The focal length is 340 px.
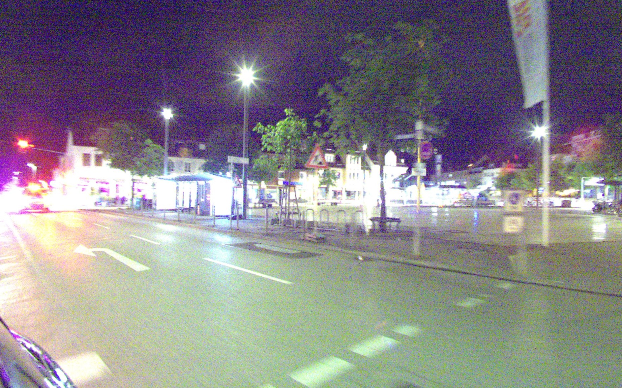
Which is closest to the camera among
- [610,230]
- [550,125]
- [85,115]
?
[550,125]

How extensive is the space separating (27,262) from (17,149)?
1306 inches

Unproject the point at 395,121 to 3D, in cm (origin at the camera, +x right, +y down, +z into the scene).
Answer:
(301, -250, 1196)

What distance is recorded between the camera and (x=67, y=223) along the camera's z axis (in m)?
16.1

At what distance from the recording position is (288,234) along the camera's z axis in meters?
11.9

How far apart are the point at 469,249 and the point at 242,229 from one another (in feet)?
27.6

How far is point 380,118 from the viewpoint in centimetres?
1115

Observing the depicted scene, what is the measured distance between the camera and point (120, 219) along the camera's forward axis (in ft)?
64.4

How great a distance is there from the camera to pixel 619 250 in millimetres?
8687

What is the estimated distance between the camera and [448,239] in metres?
10.8

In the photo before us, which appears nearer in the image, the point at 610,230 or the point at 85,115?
the point at 610,230

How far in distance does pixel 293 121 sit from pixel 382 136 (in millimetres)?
5327

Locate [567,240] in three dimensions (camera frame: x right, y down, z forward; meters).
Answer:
(7.88, 1.38, 10.45)

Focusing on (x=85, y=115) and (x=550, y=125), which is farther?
(x=85, y=115)

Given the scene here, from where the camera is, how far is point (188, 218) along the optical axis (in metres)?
19.9

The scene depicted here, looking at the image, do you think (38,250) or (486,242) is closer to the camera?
(38,250)

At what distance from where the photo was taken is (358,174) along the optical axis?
203ft

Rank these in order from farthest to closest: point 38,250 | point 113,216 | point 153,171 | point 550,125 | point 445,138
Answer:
point 153,171, point 113,216, point 550,125, point 38,250, point 445,138

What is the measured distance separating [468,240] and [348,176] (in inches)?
1977

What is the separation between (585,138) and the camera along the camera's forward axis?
79731mm

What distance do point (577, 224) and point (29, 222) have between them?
2637 centimetres

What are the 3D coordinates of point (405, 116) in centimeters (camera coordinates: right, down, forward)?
(287, -228, 1021)

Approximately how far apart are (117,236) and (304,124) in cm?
964
